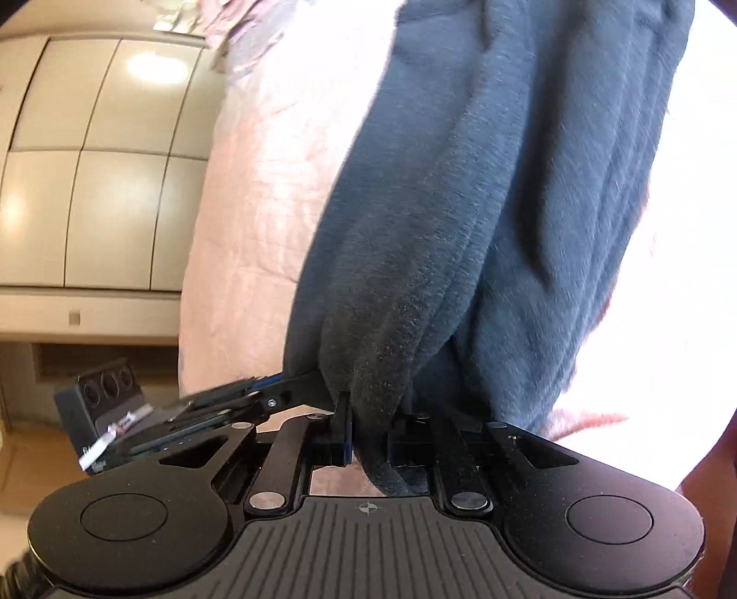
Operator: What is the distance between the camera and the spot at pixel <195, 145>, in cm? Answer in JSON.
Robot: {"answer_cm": 160.4}
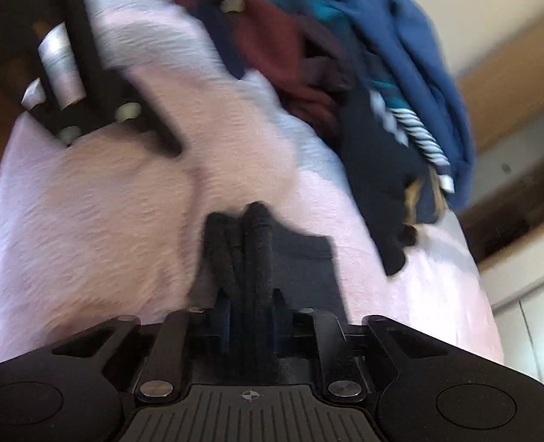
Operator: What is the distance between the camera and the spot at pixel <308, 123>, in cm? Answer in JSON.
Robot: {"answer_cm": 33.1}
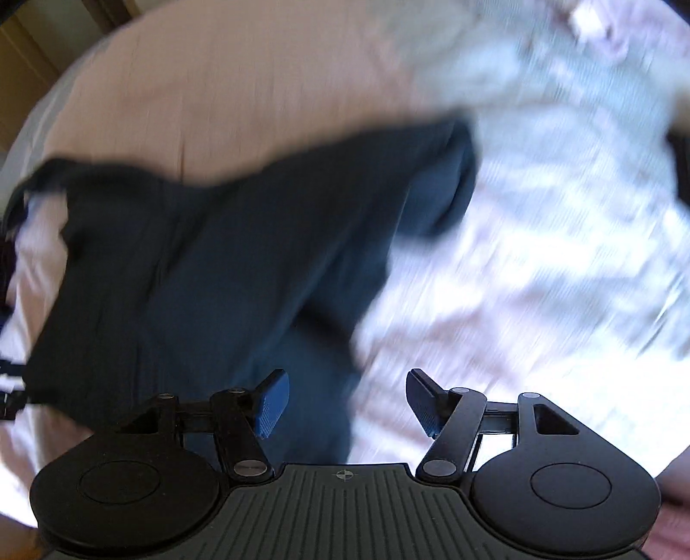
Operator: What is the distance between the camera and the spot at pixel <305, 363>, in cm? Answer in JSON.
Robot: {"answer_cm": 29.2}
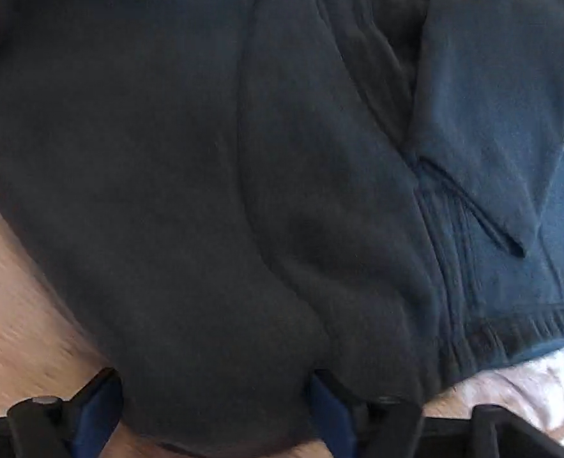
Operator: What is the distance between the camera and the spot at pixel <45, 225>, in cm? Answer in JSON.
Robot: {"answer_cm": 15.5}
